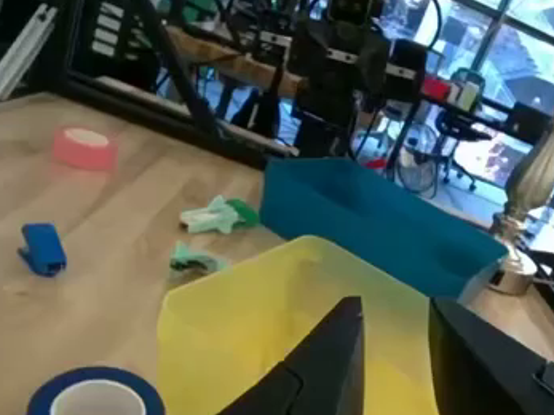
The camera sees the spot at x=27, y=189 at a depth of 49.3 cm.
